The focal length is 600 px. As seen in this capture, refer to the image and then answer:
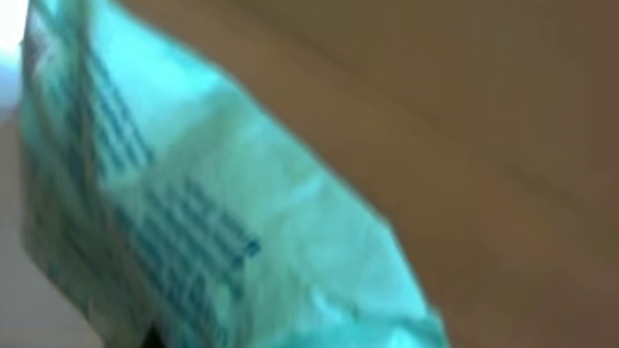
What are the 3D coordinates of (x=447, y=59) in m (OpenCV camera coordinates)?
(0.105, -0.090, 0.474)

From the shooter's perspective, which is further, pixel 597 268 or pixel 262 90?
pixel 597 268

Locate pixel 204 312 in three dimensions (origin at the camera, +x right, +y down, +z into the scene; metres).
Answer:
(-0.013, 0.017, 0.072)

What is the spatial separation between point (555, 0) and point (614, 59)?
0.242ft

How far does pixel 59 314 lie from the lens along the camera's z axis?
0.322 metres

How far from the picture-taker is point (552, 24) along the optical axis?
41.9 cm

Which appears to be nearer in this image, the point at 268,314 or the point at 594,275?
the point at 268,314

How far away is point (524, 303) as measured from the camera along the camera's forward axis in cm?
55.2

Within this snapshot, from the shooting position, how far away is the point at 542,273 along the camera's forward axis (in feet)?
1.894

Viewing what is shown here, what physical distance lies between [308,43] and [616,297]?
0.400 metres

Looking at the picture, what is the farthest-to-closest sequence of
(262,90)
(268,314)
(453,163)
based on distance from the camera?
(453,163) → (262,90) → (268,314)

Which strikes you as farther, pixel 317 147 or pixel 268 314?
pixel 317 147

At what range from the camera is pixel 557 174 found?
594mm

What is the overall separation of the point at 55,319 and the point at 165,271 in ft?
0.928

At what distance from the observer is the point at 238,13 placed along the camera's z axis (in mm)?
444

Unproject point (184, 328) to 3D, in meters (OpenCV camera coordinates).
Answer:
(-0.016, 0.019, 0.073)

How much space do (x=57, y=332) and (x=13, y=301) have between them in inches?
1.17

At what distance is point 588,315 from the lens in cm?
60.1

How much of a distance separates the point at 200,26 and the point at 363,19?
0.403 ft

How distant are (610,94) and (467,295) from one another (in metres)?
0.190

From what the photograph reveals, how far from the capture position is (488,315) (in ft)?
1.715

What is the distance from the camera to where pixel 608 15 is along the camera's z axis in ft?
1.322

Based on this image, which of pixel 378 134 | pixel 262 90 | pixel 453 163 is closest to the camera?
pixel 262 90
